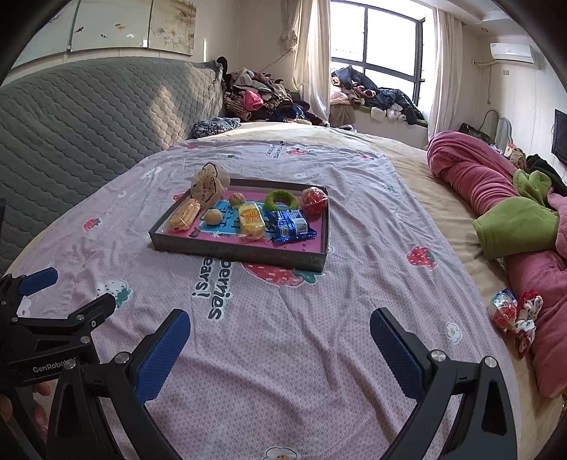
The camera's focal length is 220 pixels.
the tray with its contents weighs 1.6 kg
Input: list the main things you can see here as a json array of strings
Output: ["bed", "tray", "snack packets", "green ring", "piles of clothes", "pink bedding", "green pillow", "curtains", "window", "air conditioner", "gripper"]
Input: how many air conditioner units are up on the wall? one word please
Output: one
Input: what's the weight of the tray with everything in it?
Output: 1.6 kg
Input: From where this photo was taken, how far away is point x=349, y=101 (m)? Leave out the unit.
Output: 2.111
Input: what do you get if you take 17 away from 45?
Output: 28
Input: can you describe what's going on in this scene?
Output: a black gripper with blue pads is reaching over a bed covered with a pale patterned sheet. a dark-rimmed tray holding snack packets and other small items sits on the bed. behind it there are piles of clothes, curtains and a bright window.
